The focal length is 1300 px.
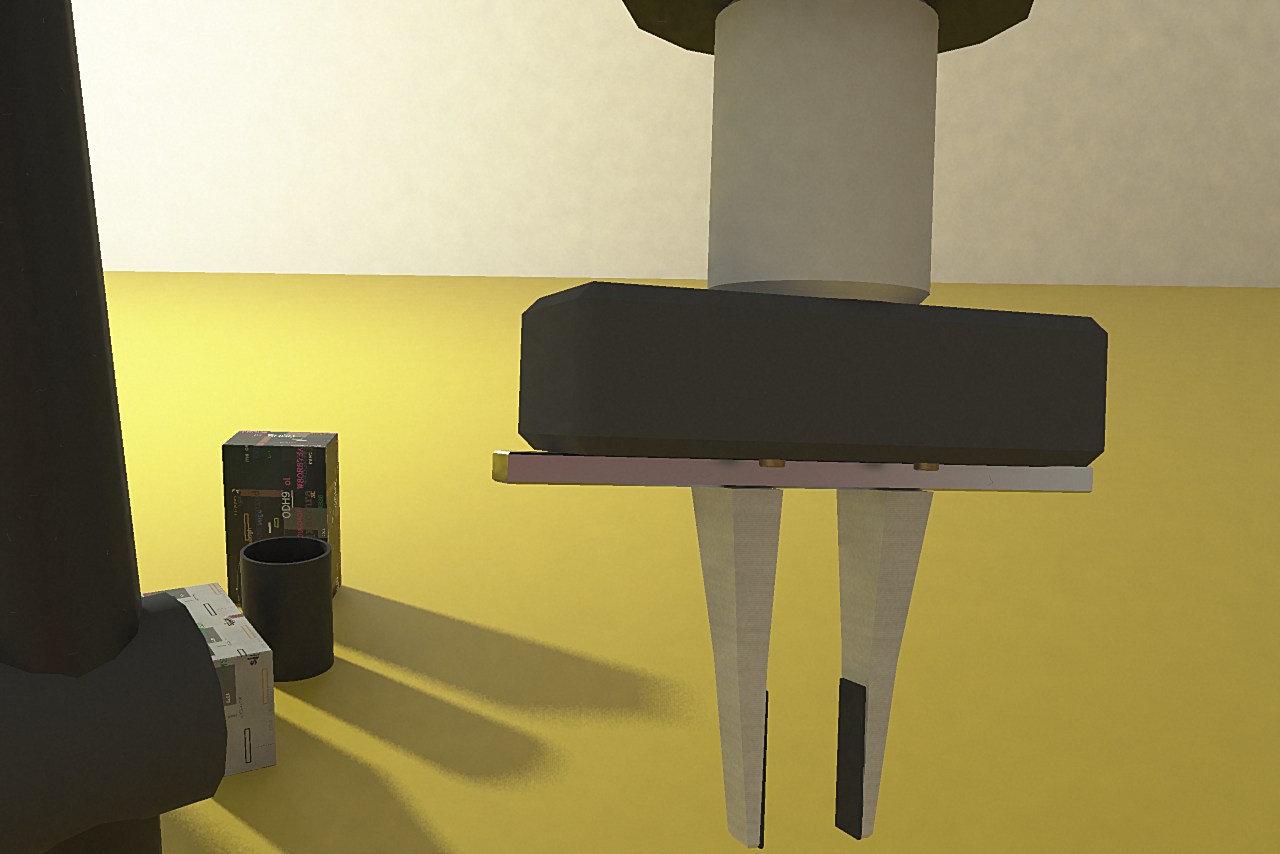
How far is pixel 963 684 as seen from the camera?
3.906 ft

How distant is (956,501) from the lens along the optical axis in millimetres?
1780

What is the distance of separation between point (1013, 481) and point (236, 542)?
114.9cm

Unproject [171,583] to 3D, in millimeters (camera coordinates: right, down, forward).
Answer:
(-496, 166, 1380)

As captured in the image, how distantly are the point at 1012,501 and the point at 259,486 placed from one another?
3.336 feet

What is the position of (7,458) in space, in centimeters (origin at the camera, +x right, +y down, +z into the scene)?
(-28.2, 1.4, 58.1)

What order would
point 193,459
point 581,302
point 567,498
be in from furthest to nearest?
point 193,459 > point 567,498 > point 581,302

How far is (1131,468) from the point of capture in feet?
6.523

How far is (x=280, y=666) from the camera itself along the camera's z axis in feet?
3.763

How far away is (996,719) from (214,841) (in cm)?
64.1

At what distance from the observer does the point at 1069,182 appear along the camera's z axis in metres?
4.343

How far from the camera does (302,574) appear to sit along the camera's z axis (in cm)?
113.5

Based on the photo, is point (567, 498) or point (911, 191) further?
point (567, 498)

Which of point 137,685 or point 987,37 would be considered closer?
point 987,37

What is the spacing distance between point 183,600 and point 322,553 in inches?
5.78

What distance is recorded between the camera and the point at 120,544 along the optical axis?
62.1 centimetres

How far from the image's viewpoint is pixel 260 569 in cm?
112.8
